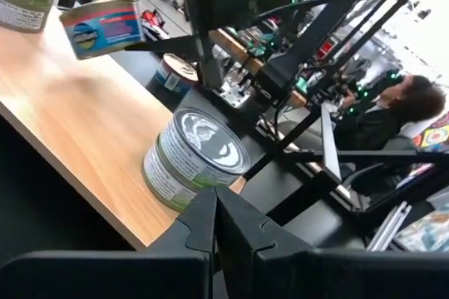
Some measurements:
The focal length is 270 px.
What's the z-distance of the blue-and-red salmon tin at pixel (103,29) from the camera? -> About 271mm.
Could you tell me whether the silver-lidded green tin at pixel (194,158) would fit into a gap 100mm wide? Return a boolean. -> true
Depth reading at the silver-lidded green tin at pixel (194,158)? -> Its depth is about 219mm.
